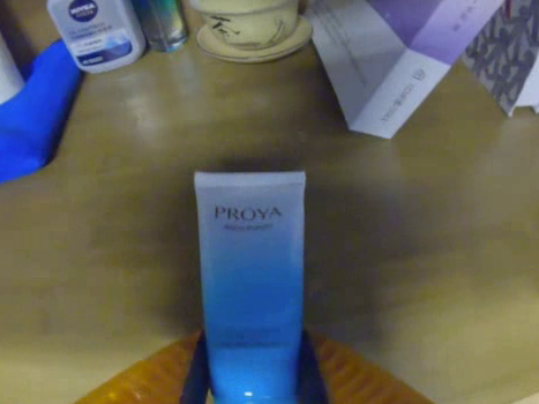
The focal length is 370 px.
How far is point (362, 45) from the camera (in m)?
0.187
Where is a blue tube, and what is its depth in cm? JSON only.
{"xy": [251, 294], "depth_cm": 11.9}
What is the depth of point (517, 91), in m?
0.193
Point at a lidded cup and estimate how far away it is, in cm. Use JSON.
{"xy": [249, 8], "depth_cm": 21.6}
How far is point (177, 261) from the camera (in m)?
0.173
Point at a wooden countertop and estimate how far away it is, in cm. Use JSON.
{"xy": [495, 254], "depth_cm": 15.4}
